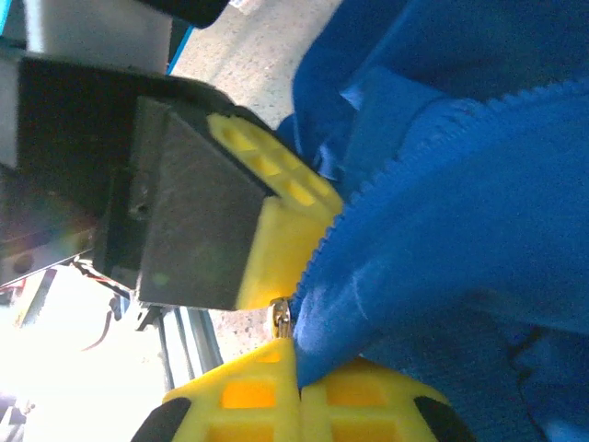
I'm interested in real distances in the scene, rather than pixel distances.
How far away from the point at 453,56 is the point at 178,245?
0.411ft

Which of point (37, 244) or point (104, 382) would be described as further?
point (104, 382)

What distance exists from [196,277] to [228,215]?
22 millimetres

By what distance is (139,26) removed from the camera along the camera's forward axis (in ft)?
0.351

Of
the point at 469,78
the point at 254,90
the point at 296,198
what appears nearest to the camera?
the point at 296,198

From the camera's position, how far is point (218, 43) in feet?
1.369

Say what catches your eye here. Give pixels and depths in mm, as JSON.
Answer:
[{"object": "small metal slider", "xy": [281, 318], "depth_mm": 96}]

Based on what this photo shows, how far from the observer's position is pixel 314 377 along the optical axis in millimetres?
69

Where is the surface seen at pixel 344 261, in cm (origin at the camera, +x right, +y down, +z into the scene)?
(1.0, 0.8, 7.5)

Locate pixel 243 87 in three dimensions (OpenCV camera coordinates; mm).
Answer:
(-49, -128, 336)

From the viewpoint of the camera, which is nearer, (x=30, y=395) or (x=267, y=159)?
(x=267, y=159)

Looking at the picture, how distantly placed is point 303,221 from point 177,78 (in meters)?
0.065

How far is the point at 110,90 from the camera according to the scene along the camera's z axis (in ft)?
0.300

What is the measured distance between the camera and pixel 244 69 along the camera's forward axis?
0.345m

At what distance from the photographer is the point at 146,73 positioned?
0.346 ft

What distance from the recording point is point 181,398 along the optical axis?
0.064m

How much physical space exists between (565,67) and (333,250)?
0.126 metres

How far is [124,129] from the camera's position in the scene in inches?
3.94
